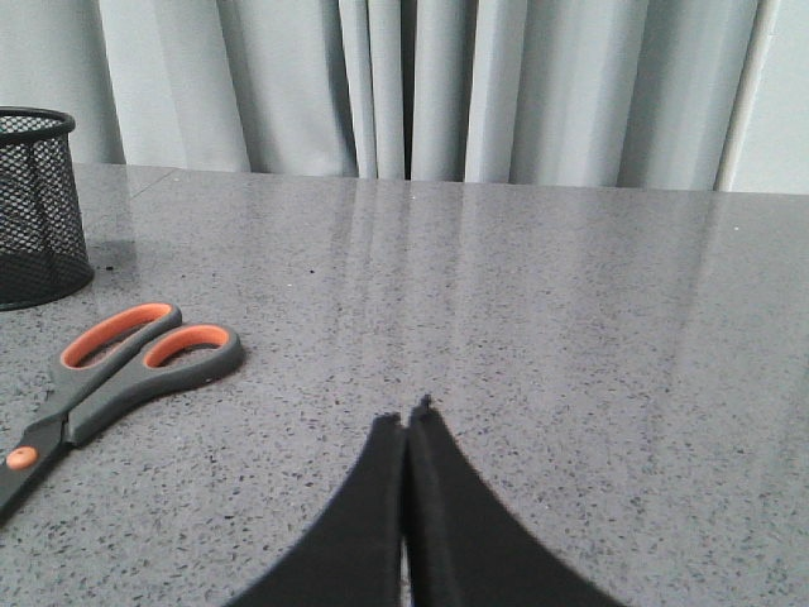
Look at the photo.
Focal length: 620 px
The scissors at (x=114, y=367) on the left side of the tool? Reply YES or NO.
YES.
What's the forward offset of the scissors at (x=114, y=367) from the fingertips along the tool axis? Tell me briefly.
Still 15.4 cm.
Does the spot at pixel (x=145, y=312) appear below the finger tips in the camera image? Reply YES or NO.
NO.
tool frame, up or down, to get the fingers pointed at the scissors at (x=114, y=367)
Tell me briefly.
Move the gripper down.
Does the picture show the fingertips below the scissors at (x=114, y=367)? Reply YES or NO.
YES.
